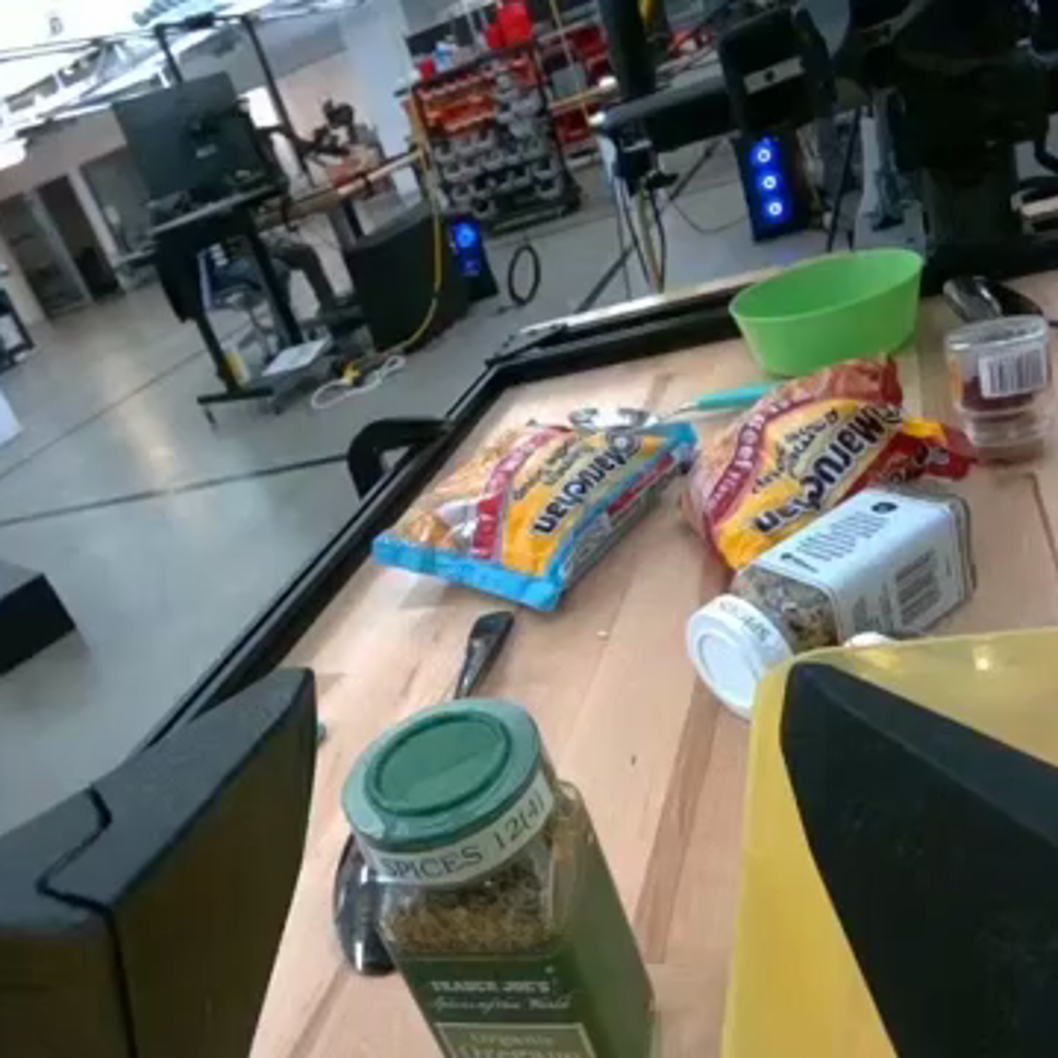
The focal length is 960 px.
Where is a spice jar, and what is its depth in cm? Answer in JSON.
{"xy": [871, 574], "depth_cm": 32.6}
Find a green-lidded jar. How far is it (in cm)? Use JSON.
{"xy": [504, 927], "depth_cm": 20.2}
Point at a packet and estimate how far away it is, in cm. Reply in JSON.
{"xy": [509, 527], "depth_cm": 47.0}
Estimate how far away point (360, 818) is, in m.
0.21
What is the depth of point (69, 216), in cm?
570.9
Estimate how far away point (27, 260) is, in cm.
577.5
